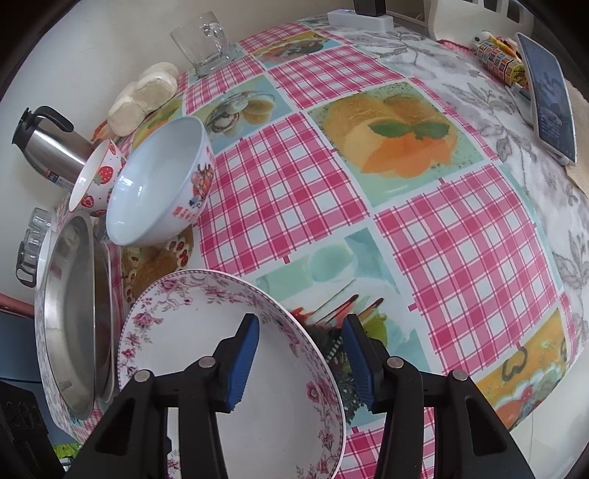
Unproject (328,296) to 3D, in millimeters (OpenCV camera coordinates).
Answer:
(18, 22, 132)

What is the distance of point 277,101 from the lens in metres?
0.191

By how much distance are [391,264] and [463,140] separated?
0.129 meters

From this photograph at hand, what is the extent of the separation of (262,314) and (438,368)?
110 millimetres

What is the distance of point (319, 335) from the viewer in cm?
12.8

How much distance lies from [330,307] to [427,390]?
77 millimetres

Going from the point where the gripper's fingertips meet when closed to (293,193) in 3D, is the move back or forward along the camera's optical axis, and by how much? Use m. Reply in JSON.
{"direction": "forward", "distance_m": 0.026}

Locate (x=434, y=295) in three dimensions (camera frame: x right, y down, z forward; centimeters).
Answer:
(7.9, 2.1, 11.4)

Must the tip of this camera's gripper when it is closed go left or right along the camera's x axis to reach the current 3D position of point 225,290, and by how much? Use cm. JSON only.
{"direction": "left", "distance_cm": 4.5}

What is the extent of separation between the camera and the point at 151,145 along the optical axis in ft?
0.512

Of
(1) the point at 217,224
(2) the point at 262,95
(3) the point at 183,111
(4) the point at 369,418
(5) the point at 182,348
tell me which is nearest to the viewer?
(4) the point at 369,418

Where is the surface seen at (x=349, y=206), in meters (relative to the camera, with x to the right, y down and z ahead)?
(0.033, -0.035, 0.142)

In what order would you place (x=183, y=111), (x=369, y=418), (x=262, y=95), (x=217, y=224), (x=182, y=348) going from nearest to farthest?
(x=369, y=418), (x=182, y=348), (x=217, y=224), (x=262, y=95), (x=183, y=111)

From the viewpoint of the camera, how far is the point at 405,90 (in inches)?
6.12

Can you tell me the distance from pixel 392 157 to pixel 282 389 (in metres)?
0.172

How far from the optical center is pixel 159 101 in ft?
0.880

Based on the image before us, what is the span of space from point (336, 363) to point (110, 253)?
28.1cm

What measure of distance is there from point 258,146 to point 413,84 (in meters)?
0.172

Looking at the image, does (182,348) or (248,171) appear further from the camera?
(248,171)

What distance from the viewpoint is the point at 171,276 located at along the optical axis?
0.430 feet

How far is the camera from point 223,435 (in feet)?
0.404

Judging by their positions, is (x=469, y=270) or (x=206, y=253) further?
(x=206, y=253)

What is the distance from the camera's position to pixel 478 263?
110mm

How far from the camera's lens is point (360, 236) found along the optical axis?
136 millimetres

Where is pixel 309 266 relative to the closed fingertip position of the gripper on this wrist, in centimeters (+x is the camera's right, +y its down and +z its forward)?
(0.5, -3.3, 1.0)

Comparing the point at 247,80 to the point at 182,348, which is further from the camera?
the point at 247,80

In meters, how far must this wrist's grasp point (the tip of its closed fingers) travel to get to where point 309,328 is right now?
0.007
